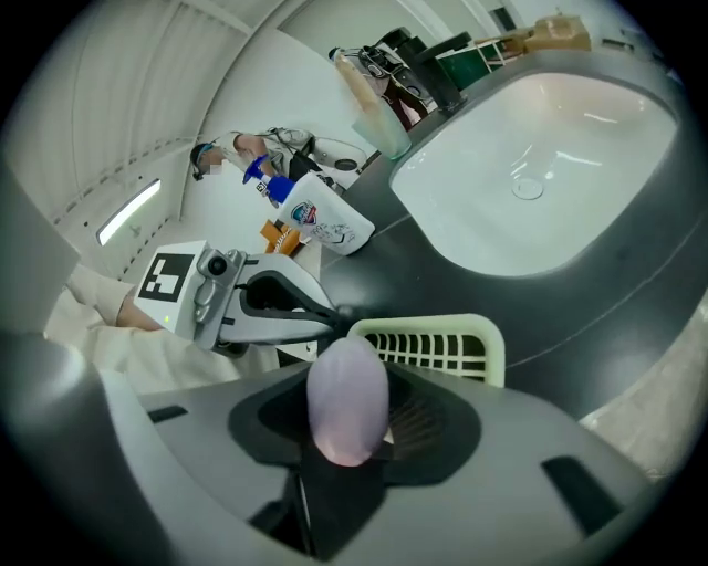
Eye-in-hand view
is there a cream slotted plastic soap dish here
Yes
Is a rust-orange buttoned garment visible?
No
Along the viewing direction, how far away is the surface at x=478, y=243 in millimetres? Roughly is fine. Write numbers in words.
One hundred twenty millimetres
